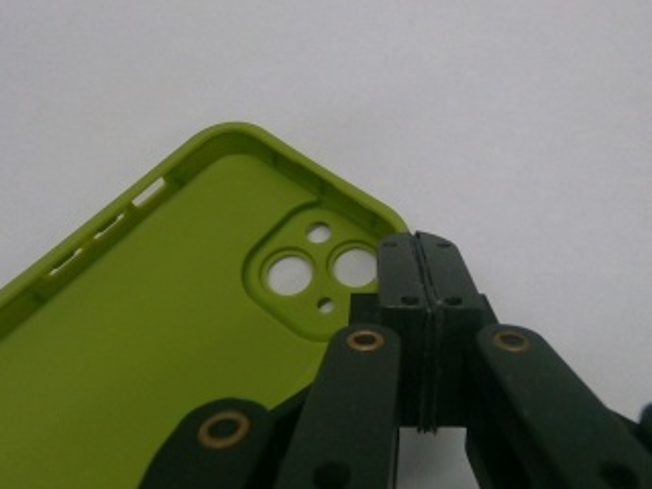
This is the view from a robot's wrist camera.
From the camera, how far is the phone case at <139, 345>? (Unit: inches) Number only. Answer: 4.2
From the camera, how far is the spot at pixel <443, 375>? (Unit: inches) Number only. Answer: 2.7
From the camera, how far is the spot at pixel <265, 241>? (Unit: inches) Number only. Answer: 5.2
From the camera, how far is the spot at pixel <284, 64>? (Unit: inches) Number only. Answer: 6.7
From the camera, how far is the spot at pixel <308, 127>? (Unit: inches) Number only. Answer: 6.0
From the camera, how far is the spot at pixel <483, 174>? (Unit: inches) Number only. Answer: 5.4
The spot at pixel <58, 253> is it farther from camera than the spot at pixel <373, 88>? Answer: Nope.
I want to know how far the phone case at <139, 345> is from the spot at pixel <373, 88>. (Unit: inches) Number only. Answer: 4.4
